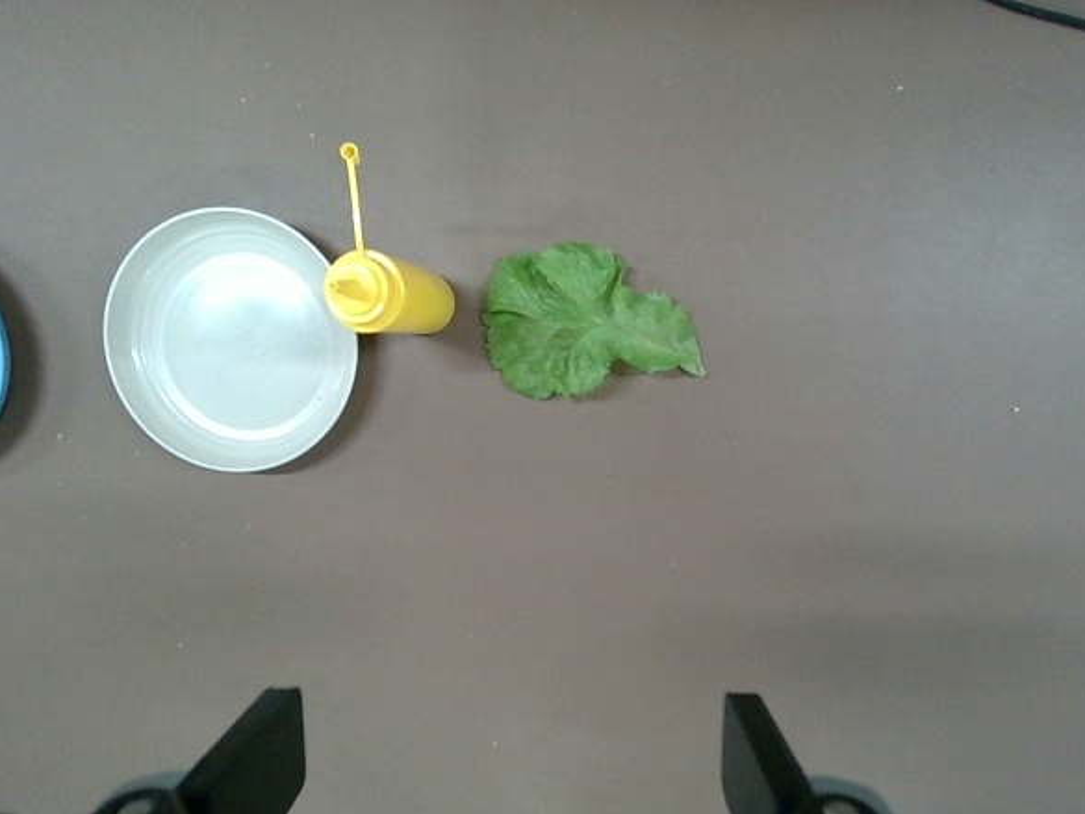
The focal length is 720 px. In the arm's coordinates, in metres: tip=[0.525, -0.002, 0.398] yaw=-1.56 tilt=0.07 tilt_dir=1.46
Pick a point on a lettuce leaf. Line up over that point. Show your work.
Lettuce leaf: pixel (564, 316)
Going straight down, the gripper lands at: (583, 469)
Gap right in the picture ≈ -0.012 m
Gap up in the picture ≈ 0.118 m
Picture right, in the arm's axes = (cos(yaw), sin(yaw)) = (cos(-1.56), sin(-1.56)) = (0.011, -1.000)
Picture up, in the arm's axes = (-sin(yaw), cos(yaw)) = (1.000, 0.011)
Move = gap right · picture right + gap up · picture up = -0.012 · (0.011, -1.000) + 0.118 · (1.000, 0.011) = (0.118, 0.013) m
New position = tip + move = (0.525, -0.002) + (0.118, 0.013) = (0.643, 0.011) m
Length of the move = √(0.118² + 0.013²) = 0.119 m
Lined up already (within 0.02 m)? 0.119 ≥ 0.02, so no
